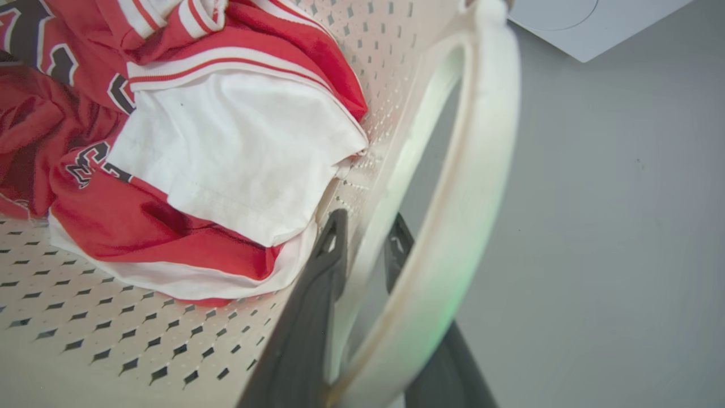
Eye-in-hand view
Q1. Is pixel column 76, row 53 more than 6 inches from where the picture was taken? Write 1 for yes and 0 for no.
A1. 1

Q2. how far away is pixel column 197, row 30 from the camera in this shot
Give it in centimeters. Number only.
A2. 18.2

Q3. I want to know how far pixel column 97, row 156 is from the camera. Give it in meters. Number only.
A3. 0.171

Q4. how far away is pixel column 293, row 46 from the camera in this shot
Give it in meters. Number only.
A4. 0.197

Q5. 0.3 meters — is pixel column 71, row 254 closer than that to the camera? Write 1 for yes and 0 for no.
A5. 1

